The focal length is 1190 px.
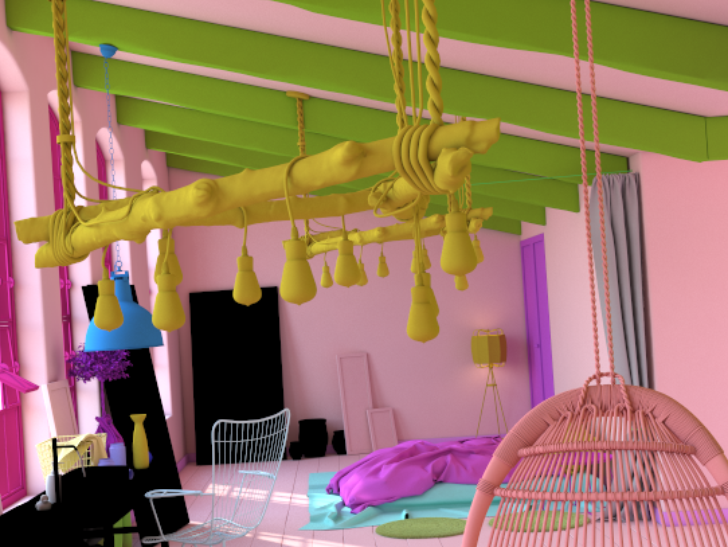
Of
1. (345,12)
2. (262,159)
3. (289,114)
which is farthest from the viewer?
(262,159)

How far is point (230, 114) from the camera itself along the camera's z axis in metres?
9.78

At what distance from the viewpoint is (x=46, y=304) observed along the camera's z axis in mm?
8255

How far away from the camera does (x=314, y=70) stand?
775cm

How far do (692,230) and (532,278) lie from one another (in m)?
5.29

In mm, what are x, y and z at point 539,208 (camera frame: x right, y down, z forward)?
(1973, -727, 13644)

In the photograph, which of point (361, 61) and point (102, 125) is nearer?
point (361, 61)

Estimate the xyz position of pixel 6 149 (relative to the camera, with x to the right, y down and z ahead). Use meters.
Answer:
(-2.50, -0.86, 8.19)

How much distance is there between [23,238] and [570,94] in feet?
14.9

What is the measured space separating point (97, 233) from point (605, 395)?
1686mm

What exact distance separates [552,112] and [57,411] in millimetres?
3903

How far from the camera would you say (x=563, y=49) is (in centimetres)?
574

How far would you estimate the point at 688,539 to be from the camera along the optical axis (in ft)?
29.1

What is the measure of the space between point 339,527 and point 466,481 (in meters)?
1.42

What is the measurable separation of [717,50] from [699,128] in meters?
2.10

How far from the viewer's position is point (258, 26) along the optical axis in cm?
759

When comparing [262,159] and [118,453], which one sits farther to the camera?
[262,159]

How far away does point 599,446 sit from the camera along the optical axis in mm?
3113

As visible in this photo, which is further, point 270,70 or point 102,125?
point 102,125

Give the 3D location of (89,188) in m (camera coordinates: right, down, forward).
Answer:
(-2.35, -0.72, 10.09)

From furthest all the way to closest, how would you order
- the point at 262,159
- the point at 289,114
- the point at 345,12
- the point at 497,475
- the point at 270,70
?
the point at 262,159
the point at 289,114
the point at 270,70
the point at 345,12
the point at 497,475

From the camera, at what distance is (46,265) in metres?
4.23

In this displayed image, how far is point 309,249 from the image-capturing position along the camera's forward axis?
9613mm
